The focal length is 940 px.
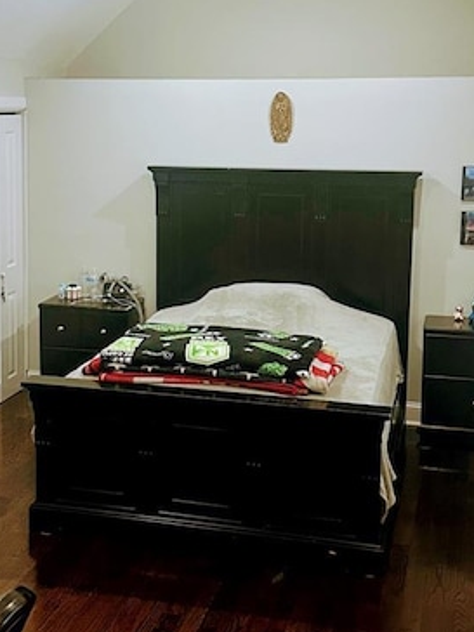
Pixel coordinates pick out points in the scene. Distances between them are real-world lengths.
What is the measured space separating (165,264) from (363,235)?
1.31 metres

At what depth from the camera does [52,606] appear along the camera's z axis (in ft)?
12.4

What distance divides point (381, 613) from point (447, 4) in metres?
3.72

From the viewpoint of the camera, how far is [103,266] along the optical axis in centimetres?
632

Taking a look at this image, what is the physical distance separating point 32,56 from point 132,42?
0.71 metres

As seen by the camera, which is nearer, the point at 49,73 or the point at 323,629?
the point at 323,629

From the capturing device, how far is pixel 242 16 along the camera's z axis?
6064mm

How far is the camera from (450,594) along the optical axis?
3940 millimetres

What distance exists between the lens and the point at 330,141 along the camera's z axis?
5785 millimetres

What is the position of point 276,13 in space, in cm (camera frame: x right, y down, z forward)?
(26, -197, 601)

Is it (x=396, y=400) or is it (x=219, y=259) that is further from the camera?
(x=219, y=259)

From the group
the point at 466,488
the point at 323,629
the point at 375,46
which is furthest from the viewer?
the point at 375,46

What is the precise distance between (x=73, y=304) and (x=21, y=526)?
1.90 metres

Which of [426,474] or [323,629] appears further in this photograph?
[426,474]

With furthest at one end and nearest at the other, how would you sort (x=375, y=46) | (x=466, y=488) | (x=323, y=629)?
1. (x=375, y=46)
2. (x=466, y=488)
3. (x=323, y=629)

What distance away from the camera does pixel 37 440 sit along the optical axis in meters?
4.36

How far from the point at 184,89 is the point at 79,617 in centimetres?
349

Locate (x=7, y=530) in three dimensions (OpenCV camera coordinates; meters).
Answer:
(-1.07, 1.00, 4.41)

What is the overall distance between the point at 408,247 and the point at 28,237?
2552 millimetres

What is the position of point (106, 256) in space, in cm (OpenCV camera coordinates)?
(-88, -41, 630)

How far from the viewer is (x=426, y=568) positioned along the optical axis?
163 inches

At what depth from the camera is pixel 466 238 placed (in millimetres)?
5687

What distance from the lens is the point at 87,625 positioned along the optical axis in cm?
365
